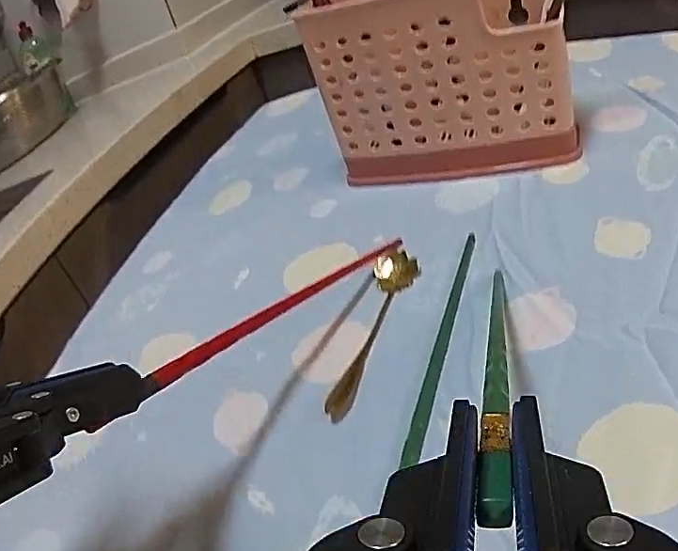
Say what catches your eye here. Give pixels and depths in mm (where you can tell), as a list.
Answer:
- steel bowl (10, 118): 881 mm
- green chopstick (496, 340)
- basket (441, 86): 380 mm

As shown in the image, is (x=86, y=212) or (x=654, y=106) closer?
(x=654, y=106)

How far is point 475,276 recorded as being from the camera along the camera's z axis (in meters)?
0.33

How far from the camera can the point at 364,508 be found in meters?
0.24

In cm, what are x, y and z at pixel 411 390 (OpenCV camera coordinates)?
(3.4, 5.6, 27.9)

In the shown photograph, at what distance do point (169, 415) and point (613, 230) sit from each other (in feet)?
0.93

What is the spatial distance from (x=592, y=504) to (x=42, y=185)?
72.7 centimetres

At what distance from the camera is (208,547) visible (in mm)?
252

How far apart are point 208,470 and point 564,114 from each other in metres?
0.32

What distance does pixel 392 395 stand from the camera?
11.09 inches

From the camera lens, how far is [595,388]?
23.6cm

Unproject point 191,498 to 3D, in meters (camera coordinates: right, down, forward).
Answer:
(-0.081, 0.111, 0.278)

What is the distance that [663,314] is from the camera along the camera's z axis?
0.824ft

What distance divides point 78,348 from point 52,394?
0.28 meters

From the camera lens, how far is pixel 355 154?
448 mm

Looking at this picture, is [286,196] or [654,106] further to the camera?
[286,196]

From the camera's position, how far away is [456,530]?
7.6 centimetres

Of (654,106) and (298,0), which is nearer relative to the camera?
(654,106)
